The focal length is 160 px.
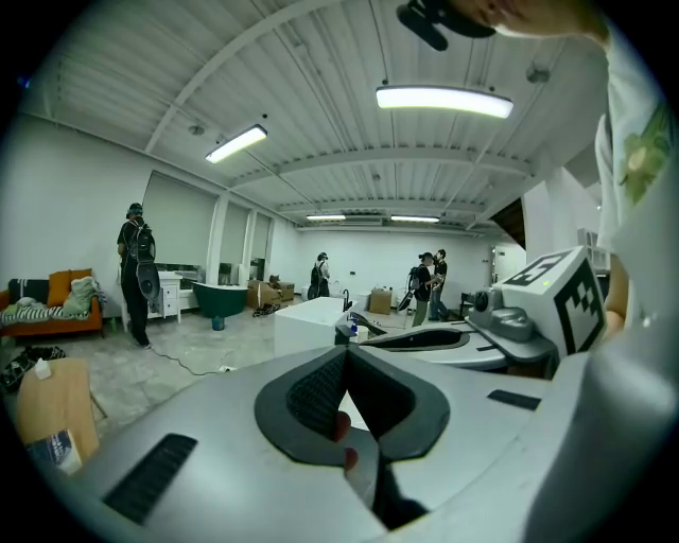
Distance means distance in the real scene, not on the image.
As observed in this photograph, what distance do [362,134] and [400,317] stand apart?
3.785m

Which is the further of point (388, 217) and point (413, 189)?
point (388, 217)

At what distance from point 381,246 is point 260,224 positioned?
3399mm

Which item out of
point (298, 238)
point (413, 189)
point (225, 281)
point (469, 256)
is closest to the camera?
point (413, 189)

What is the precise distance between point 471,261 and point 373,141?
4.038 metres

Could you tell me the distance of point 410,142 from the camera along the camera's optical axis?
1596 millimetres

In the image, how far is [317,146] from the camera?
6.108 feet

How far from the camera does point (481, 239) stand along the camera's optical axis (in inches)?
144.70

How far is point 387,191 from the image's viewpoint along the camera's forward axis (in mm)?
2954

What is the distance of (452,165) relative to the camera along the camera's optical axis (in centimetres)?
181.9

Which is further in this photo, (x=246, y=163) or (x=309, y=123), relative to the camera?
(x=246, y=163)

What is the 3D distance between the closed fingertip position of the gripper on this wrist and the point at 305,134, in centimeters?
236.6

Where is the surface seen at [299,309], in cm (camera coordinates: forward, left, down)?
(204.8, 56.6, 51.8)

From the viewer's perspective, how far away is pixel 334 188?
308.8 cm

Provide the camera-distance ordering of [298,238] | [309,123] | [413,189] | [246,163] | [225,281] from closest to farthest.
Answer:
[309,123] < [246,163] < [413,189] < [225,281] < [298,238]

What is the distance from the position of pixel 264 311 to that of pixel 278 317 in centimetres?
168.4

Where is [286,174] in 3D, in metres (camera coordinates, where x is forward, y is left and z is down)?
(2.295, 0.899, -1.554)

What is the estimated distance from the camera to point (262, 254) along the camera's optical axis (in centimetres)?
424.2

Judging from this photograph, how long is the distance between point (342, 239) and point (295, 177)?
7.417ft

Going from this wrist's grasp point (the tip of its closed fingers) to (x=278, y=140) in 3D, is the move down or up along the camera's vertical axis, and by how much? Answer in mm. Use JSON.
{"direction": "up", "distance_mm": 1791}

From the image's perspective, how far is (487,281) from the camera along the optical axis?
11.802 feet

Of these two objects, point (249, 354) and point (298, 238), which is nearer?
point (249, 354)

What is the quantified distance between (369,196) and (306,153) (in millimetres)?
1714

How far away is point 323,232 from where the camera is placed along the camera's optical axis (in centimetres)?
476.9

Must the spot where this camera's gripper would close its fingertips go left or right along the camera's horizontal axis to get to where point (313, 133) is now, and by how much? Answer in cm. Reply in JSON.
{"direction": "left", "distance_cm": 36.6}

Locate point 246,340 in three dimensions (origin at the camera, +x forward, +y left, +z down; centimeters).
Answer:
(186.5, 128.7, 95.4)

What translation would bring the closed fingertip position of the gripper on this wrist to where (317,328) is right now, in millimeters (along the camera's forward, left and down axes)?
(1388, 249, 514)
